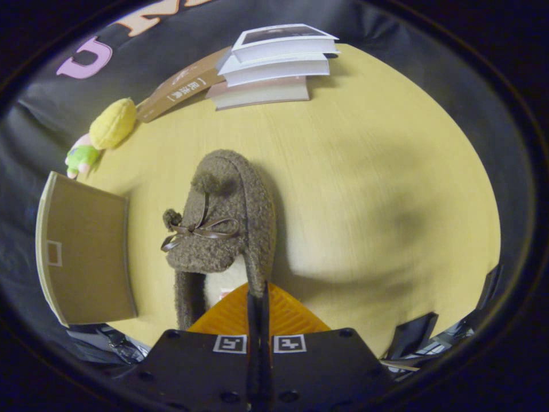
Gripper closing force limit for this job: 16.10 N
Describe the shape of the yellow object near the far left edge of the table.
It is a rounded, slightly elongated oval, like a lemon.

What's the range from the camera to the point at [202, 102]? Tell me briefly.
The point at [202, 102] sits 0.324 metres from the camera.

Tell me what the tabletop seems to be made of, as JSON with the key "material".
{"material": "wood"}

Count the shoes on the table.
One shoe

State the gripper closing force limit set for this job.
16.10 N

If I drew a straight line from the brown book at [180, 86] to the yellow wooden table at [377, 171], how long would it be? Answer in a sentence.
The distance of the brown book at [180, 86] from the yellow wooden table at [377, 171] is about 0.379 metres.

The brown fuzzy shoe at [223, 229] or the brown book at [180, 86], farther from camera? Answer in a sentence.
When the brown fuzzy shoe at [223, 229] and the brown book at [180, 86] are compared by camera distance, the farther is the brown book.

